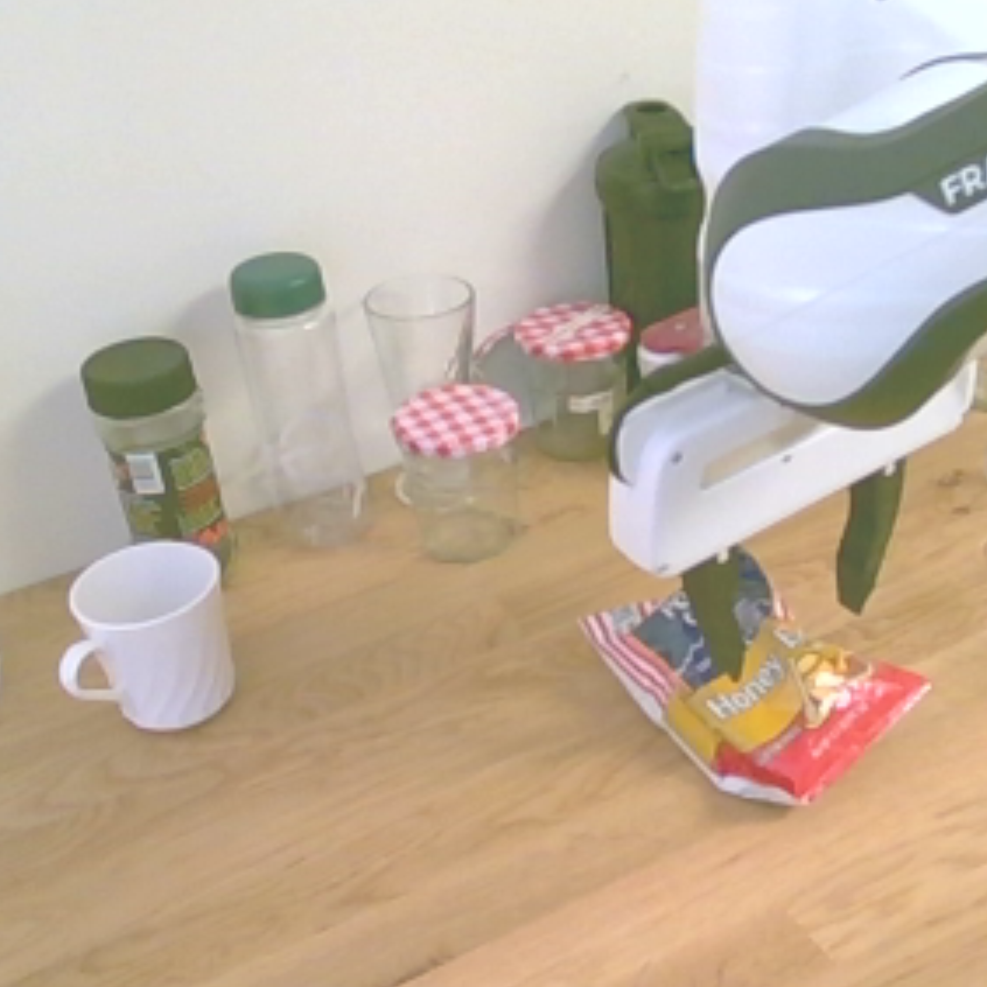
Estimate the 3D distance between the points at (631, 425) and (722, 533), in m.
0.08
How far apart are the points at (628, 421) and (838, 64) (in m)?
0.16
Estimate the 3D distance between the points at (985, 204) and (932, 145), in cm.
2.3
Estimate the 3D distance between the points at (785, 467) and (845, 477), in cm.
4.4
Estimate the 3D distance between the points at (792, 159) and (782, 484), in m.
0.22
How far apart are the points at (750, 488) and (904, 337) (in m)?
0.20
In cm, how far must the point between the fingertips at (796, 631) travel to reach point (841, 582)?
4.0
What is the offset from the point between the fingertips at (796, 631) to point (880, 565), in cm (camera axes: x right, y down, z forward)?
4.2, -3.5, -0.8
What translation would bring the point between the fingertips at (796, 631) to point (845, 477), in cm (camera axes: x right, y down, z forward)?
1.0, -7.4, -7.5
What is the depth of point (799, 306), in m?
0.43
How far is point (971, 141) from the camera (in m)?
0.38
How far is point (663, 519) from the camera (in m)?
0.60
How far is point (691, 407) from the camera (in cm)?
59.3
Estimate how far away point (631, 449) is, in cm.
58.9
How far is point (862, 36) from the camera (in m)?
0.49
